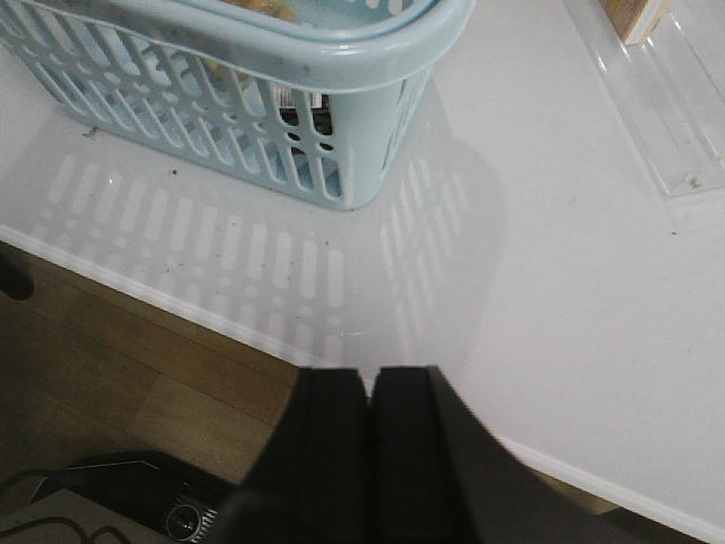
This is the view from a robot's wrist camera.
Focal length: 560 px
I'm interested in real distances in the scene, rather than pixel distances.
the spot at pixel (500, 439) → the spot at pixel (707, 105) length = 312 millimetres.
closest to lens, the spot at pixel (104, 383) or the spot at pixel (509, 188) = The spot at pixel (509, 188).
distance between the spot at pixel (133, 357) and the spot at pixel (657, 289) = 1053 millimetres.
the spot at pixel (707, 105) distance from viewpoint = 438 millimetres.
